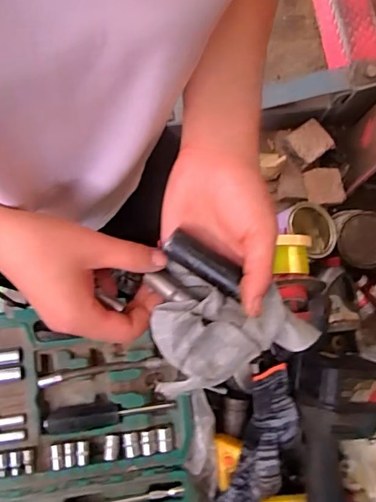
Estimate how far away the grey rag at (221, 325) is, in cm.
32.4
